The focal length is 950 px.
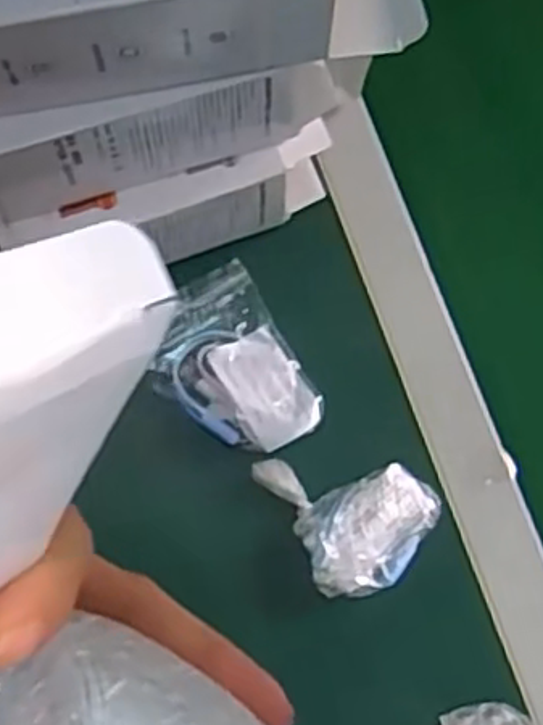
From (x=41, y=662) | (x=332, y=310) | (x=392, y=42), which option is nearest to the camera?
(x=41, y=662)

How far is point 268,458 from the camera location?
54.5 cm

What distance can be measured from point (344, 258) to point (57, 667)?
0.426 meters

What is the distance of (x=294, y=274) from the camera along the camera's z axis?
58.5cm

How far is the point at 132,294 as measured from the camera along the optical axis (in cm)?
15.7

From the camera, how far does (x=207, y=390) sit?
1.838ft

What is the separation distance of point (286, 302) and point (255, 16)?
20.3 cm

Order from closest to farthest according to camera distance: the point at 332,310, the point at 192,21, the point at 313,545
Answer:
the point at 192,21 → the point at 313,545 → the point at 332,310

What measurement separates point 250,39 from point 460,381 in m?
0.246

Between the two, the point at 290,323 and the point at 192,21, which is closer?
the point at 192,21

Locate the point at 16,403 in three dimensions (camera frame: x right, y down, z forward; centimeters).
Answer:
(-3.7, 0.6, 13.9)

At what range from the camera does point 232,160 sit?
522 millimetres

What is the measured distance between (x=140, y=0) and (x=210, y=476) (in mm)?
274

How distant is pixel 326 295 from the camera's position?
1.921ft

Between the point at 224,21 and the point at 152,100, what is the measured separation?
0.064 metres

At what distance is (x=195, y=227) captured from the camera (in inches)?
21.95

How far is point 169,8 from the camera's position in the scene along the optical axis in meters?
0.396

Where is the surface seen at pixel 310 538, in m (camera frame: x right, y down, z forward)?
(0.021, 0.098, 0.529)

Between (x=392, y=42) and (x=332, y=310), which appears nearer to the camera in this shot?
(x=392, y=42)

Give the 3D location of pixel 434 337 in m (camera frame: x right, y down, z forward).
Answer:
(0.098, -0.015, 0.580)

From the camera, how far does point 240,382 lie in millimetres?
552

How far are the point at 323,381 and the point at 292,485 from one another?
0.066m

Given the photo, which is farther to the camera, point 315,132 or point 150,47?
point 315,132
